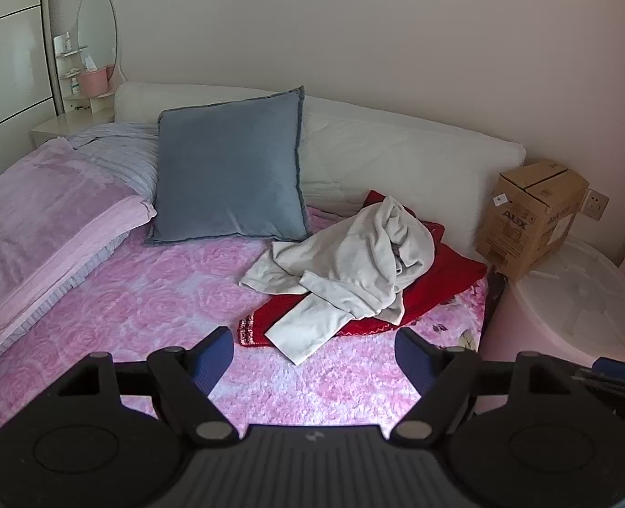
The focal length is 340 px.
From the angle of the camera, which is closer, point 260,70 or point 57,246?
point 57,246

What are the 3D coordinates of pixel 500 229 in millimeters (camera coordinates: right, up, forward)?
(516, 68, 832)

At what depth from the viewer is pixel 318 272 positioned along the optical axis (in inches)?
33.05

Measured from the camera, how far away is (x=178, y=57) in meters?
1.093

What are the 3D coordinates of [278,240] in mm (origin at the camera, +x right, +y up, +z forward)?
(-95, 37, 954)

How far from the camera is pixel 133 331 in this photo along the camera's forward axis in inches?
26.94

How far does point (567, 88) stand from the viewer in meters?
0.701

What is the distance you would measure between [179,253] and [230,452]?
889mm

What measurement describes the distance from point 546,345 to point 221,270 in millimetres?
895

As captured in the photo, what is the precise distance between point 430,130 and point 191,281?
75.7 centimetres

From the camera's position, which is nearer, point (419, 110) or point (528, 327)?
point (528, 327)

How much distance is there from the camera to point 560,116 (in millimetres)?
761

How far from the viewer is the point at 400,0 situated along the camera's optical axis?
75.2 cm

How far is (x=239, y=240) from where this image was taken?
0.922 metres

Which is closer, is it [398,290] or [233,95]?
[398,290]

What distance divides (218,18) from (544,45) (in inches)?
41.62

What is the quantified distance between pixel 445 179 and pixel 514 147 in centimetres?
23.7

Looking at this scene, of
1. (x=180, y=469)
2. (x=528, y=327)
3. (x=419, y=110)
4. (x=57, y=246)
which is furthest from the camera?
(x=419, y=110)

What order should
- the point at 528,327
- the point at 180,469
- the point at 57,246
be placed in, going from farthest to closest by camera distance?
the point at 528,327 → the point at 57,246 → the point at 180,469

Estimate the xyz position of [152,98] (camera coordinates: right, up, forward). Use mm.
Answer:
(-617, 601, 1111)

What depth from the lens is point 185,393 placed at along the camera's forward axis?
0.074m

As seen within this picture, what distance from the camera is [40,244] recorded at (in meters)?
0.593

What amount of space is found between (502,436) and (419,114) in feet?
3.456
